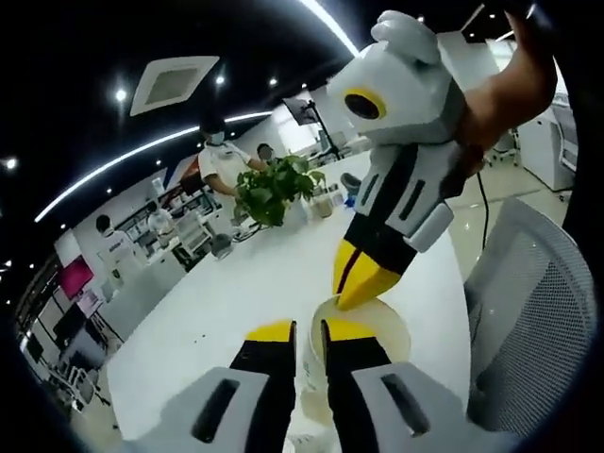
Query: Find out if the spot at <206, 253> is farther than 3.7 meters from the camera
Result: no
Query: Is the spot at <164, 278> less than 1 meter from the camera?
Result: no
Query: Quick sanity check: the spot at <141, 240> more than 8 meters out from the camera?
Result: no
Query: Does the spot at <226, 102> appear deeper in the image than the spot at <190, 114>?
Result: yes
